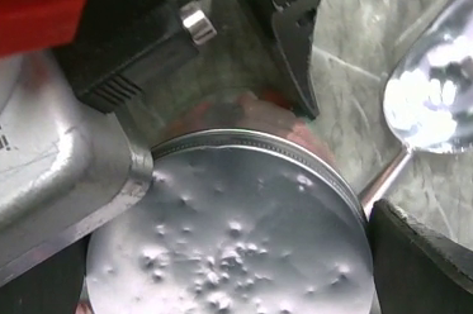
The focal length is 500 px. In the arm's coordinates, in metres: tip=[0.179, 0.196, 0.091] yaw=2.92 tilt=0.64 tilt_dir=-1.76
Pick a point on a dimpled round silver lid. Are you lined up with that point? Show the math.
Dimpled round silver lid: pixel (235, 299)
Where the gripper would land, going straight down: (226, 211)
Error right in the image ≈ 0.003 m
Error up in the image ≈ -0.023 m
Image right, in the arm's axes = (cos(yaw), sin(yaw)) = (cos(2.92), sin(2.92)) = (-0.976, 0.220)
Image up, in the arm's axes = (-sin(yaw), cos(yaw)) = (-0.220, -0.976)
Move = error right × image right + error up × image up = 0.003 × (-0.976, 0.220) + (-0.023) × (-0.220, -0.976) = (0.002, 0.023) m
New position = tip + move = (0.179, 0.196) + (0.002, 0.023) = (0.181, 0.219) m
Length of the move = √(0.002² + 0.023²) = 0.023 m
Lined up (within 0.02 m)? 0.023 ≥ 0.02, so no
